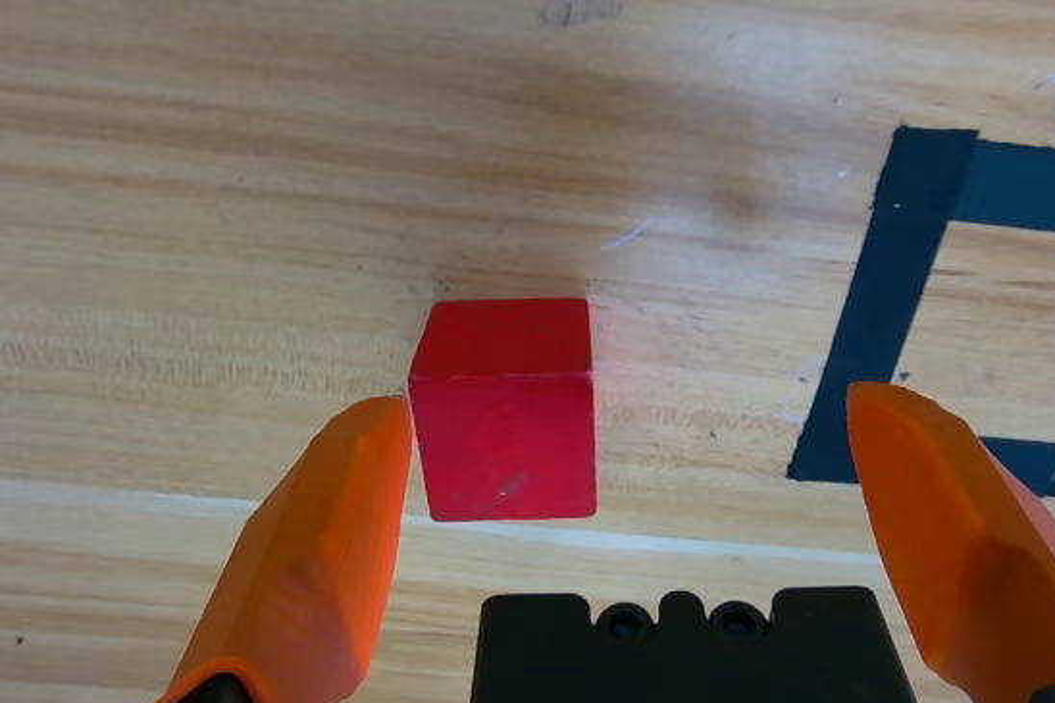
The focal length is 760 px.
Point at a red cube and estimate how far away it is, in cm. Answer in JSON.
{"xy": [501, 374], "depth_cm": 16.1}
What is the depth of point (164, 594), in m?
0.24
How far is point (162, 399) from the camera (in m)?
0.21
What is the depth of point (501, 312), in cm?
18.9
